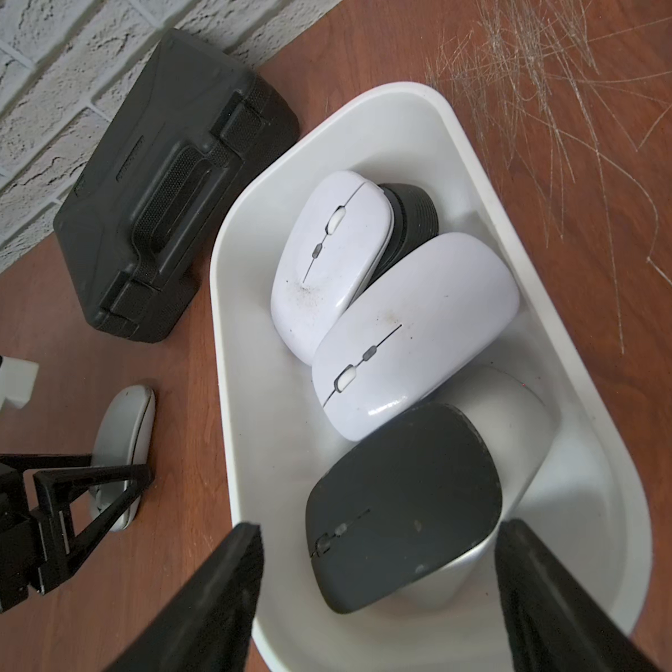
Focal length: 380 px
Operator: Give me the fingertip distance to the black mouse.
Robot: about 5.8 cm
